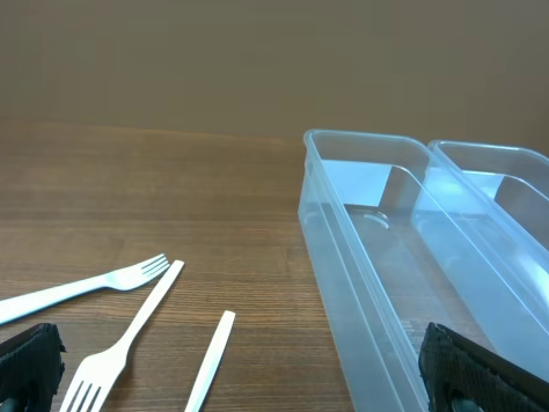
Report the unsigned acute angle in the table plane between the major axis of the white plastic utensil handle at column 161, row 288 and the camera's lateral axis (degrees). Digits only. 77
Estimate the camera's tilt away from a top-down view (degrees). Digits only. 57
